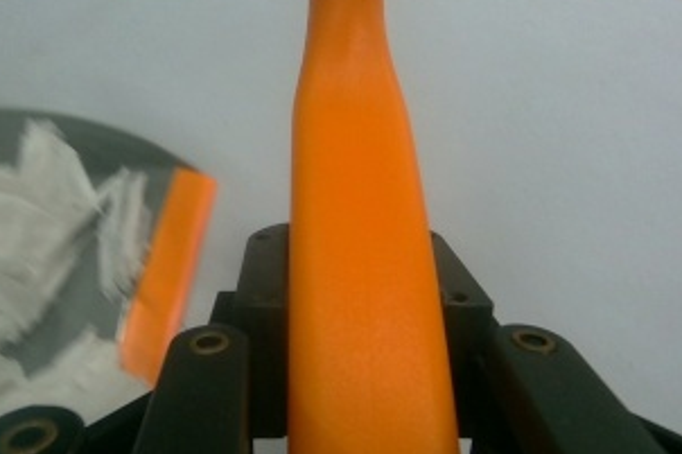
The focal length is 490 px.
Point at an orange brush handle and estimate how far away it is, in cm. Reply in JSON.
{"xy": [373, 428], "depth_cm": 6.6}
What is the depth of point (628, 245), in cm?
18.2
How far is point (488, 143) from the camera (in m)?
0.212
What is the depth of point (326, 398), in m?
0.069
